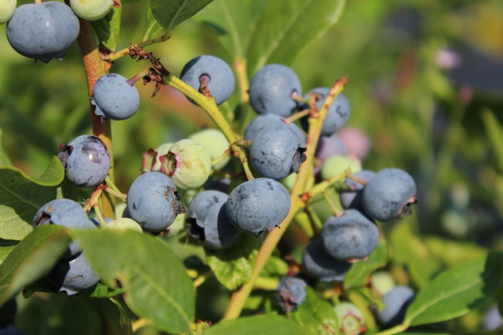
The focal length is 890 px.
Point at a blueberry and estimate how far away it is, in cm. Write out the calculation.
Position in the image: (258, 205)
Endpoints: (227, 214), (289, 195)
Span in the image = √((289 - 227)² + (214 - 195)²) = 65 px
True span ≈ 1.5 cm
Distance from the camera = focal length × true span / span in the image = 890 × 1.5 / 65 = 20.5 cm
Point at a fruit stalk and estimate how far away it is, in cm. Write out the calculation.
Position in the image: (294, 207)
Endpoints: (234, 318), (345, 76)
Span in the image = √((345 - 234)² + (318 - 76)²) = 266 px
True span ≈ 7.0 cm
Distance from the camera = focal length × true span / span in the image = 890 × 7.0 / 266 = 23.4 cm
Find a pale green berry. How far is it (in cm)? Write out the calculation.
Position in the image: (187, 163)
Endpoints: (186, 188), (188, 139)
Span in the image = √((188 - 186)² + (188 - 139)²) = 49 px
True span ≈ 1.3 cm
Distance from the camera = focal length × true span / span in the image = 890 × 1.3 / 49 = 23.6 cm
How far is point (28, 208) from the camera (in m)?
0.219
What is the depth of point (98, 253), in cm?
18.5
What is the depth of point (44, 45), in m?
0.206
